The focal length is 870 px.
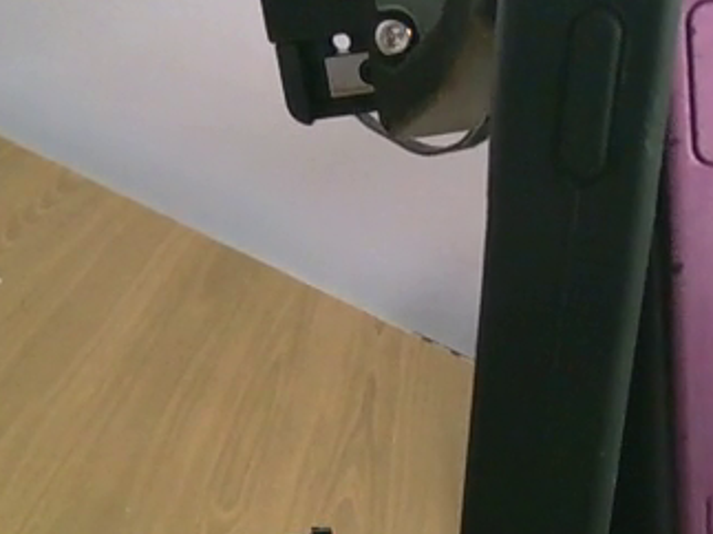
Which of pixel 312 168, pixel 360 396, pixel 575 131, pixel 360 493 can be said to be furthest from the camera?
pixel 312 168

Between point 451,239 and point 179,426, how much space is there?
1.074 ft

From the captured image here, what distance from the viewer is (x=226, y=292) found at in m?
0.690

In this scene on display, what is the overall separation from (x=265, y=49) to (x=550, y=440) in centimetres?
69.3

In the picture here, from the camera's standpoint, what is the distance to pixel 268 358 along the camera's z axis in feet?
2.127

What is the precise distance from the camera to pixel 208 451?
0.553 meters

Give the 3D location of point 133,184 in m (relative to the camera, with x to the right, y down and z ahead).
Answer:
(-0.199, -0.074, 0.796)

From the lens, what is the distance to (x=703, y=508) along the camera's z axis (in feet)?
0.223

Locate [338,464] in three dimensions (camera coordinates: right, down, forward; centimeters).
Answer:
(-1.1, 13.5, 59.4)

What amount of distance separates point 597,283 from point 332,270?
756 millimetres

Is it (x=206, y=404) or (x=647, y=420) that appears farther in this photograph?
(x=206, y=404)

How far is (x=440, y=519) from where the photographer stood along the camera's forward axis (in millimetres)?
594

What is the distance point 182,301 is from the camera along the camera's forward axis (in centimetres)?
65.9

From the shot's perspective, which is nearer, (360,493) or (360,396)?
(360,493)

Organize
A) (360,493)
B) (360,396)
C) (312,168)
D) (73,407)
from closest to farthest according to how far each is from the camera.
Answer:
1. (73,407)
2. (360,493)
3. (360,396)
4. (312,168)

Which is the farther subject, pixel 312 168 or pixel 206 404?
pixel 312 168

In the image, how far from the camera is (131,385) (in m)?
0.570

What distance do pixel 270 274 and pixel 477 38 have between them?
1.994ft

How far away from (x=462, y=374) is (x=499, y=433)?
27.14 inches

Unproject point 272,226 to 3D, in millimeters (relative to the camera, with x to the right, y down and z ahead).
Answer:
(-75, -37, 802)

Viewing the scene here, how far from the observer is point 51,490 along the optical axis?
482 mm

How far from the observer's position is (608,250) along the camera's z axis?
61 mm

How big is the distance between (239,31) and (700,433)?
695 millimetres
